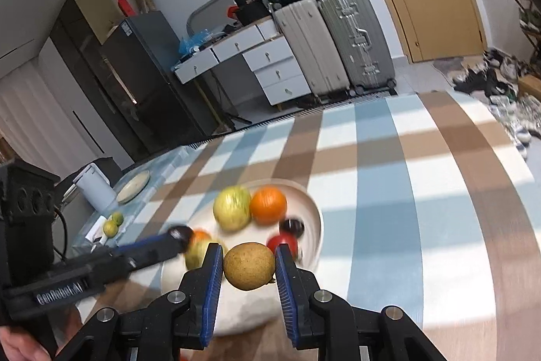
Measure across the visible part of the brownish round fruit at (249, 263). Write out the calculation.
Actual size: about 2.5 cm
Endpoints: (249, 242), (249, 290)
Size in the image = 290 - 242 = 48 px
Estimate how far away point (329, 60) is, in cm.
149.2
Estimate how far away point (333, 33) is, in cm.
133.7
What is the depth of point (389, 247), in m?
0.187
